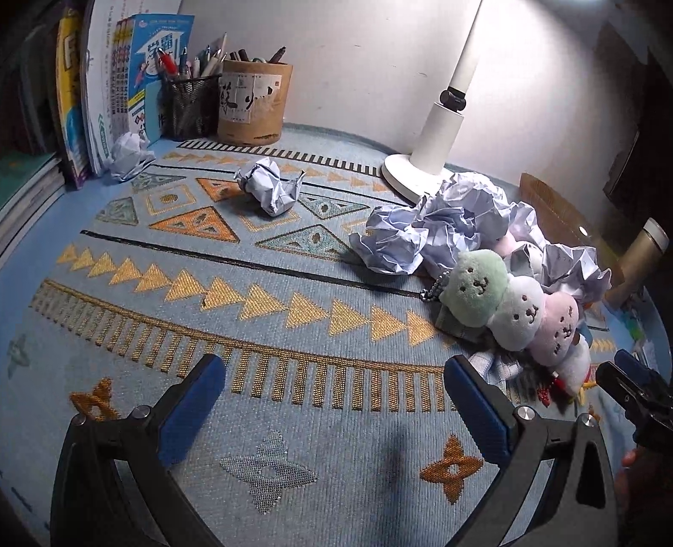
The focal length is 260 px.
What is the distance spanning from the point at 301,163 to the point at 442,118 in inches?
7.78

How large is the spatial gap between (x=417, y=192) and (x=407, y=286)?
14.0 cm

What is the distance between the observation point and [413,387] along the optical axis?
0.141 m

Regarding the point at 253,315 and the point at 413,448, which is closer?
the point at 413,448

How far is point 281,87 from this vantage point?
27.4 cm

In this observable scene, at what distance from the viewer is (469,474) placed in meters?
0.105

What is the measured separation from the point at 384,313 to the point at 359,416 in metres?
0.073

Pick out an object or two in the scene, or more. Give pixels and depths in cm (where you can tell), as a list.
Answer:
- mesh pen holder (188, 102)
- wooden pen cup (254, 102): 27.0 cm

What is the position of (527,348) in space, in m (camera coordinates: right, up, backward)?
(0.142, -0.054, -0.151)

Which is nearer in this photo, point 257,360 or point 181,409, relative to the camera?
point 181,409

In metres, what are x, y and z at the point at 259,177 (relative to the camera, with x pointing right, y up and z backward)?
(-0.062, 0.078, -0.195)

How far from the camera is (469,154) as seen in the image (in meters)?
0.384

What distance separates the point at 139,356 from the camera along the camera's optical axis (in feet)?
0.370

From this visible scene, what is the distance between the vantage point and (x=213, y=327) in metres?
0.139

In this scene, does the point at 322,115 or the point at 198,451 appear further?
the point at 322,115

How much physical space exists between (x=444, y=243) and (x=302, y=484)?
185 mm

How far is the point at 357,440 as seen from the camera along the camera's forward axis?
0.114m

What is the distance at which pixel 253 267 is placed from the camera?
0.177 meters
